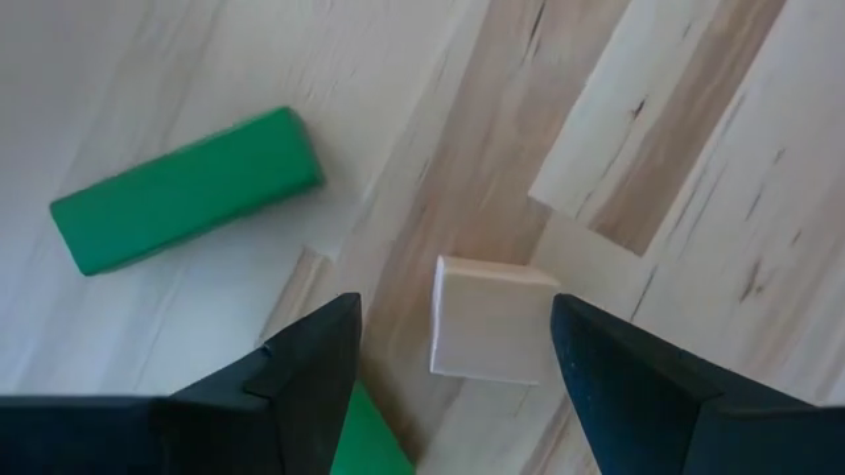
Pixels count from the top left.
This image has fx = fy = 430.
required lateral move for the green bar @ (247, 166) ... Left
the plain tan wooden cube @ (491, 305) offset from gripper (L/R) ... Right by 0.8 centimeters
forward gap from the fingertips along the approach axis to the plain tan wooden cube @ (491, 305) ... 0.9 centimeters
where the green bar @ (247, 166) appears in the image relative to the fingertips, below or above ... Above
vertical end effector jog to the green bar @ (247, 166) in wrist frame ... Up by 3.4 centimeters
